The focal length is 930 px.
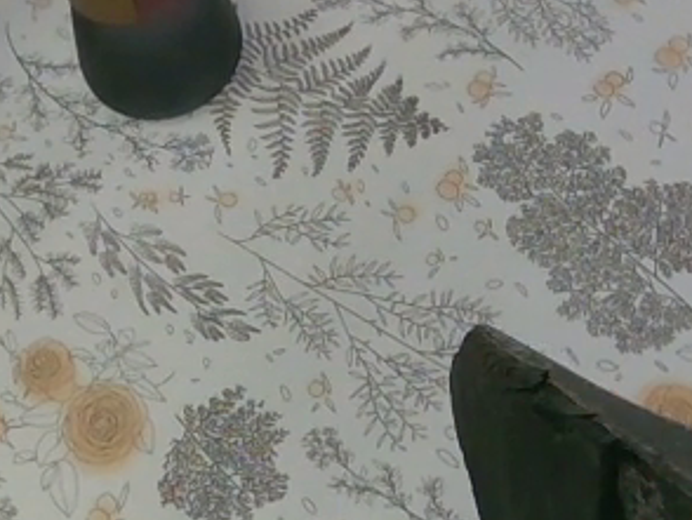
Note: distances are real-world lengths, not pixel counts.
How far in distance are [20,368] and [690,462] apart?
0.39m

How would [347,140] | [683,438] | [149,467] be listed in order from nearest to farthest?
[683,438], [149,467], [347,140]

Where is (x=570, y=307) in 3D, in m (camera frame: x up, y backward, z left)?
(-0.021, -0.438, -0.100)

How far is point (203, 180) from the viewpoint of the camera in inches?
18.48

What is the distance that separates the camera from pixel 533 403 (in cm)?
12.0

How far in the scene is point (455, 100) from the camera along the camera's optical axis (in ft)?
1.58

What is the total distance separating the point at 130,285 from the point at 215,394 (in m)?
0.07

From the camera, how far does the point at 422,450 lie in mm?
414

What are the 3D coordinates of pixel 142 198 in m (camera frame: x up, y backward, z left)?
(0.032, -0.466, 0.105)

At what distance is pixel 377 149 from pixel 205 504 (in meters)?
0.19

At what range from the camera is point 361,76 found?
49.1 centimetres

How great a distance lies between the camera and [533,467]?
0.12 m

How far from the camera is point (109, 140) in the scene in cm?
48.1

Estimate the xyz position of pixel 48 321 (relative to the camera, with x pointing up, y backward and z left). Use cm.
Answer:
(-3.0, -44.1, 14.7)

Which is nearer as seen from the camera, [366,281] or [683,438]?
[683,438]

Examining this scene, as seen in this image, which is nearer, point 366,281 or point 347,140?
point 366,281

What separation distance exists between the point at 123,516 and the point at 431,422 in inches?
5.63

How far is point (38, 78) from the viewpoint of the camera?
498mm

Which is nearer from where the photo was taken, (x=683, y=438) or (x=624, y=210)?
(x=683, y=438)

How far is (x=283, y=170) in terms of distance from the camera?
18.50 inches

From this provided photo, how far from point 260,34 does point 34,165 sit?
5.63 inches

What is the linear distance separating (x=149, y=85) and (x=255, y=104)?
0.06m

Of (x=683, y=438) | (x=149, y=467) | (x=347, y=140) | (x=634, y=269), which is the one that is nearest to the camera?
(x=683, y=438)
